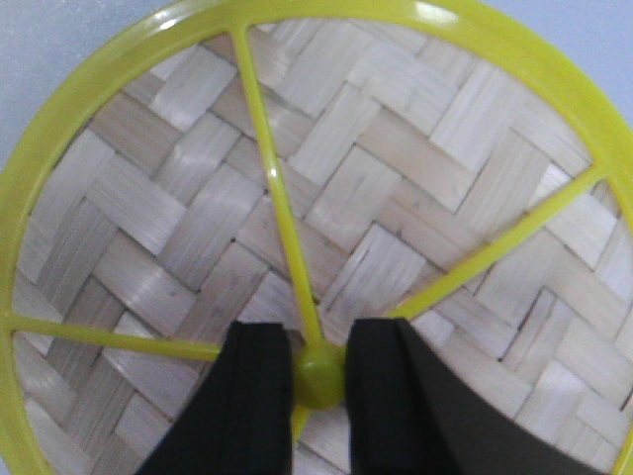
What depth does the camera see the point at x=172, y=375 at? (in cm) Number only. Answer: 13.6
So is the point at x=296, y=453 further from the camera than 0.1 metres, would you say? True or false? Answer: True.
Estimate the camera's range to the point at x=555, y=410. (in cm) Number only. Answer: 14.1
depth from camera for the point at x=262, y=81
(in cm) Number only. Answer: 13.9
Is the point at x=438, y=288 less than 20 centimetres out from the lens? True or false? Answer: True.
